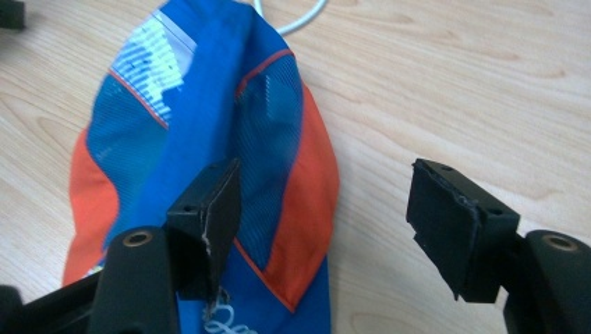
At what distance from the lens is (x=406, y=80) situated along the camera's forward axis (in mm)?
228

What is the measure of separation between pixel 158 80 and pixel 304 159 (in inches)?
3.67

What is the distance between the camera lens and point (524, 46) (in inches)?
9.29

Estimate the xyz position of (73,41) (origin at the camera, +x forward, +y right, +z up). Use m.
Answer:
(0.262, -0.193, 0.111)

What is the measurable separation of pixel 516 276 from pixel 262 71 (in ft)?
0.44

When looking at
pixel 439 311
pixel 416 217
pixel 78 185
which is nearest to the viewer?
pixel 416 217

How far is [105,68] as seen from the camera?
24.7 centimetres

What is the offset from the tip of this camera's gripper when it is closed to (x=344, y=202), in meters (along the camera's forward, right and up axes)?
(0.081, 0.023, -0.014)

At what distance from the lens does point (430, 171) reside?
0.09 meters

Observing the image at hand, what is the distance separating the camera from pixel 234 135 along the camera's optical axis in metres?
0.14

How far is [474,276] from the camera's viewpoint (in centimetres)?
7.1

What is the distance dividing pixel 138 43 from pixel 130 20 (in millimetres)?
129

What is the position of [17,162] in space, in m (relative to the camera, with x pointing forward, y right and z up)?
(0.216, -0.199, 0.004)

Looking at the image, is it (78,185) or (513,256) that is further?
(78,185)

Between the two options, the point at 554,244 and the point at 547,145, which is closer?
the point at 554,244

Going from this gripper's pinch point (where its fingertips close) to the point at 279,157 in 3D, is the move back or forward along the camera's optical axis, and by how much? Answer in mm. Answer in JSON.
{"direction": "forward", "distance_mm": 42}

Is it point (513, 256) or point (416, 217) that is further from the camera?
point (416, 217)

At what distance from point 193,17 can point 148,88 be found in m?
0.05

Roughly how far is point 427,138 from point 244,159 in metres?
0.13

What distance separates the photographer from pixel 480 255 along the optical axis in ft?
0.23

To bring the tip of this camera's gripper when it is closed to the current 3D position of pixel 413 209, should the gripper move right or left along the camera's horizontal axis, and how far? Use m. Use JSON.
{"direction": "right", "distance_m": 0.029}

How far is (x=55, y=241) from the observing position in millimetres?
191

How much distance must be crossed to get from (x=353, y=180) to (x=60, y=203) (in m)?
0.20

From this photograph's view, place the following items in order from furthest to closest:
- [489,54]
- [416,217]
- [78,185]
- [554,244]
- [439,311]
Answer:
[489,54] > [78,185] > [439,311] > [416,217] > [554,244]

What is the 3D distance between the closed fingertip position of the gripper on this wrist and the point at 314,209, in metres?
0.05

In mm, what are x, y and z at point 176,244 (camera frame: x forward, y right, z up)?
(69, -27, -18)

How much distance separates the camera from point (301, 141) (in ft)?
0.54
